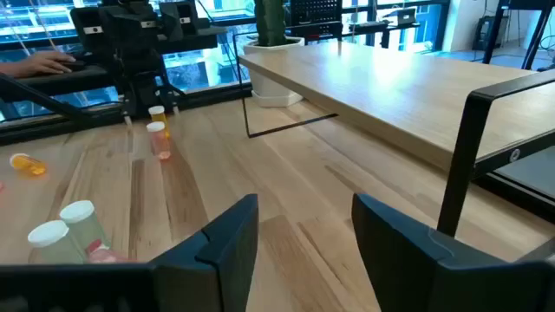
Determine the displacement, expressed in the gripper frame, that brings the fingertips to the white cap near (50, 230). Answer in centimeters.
left 21.3 cm; down 9.0 cm; forward 10.7 cm

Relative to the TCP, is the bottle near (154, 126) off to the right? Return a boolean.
false

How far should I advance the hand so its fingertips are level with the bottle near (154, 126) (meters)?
approx. 0.337 m

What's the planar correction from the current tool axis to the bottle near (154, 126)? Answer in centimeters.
left 21.5 cm; down 5.7 cm

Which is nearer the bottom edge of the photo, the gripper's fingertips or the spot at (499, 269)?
the spot at (499, 269)

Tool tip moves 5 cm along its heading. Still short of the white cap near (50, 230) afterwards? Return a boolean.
true

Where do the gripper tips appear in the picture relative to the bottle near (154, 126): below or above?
below

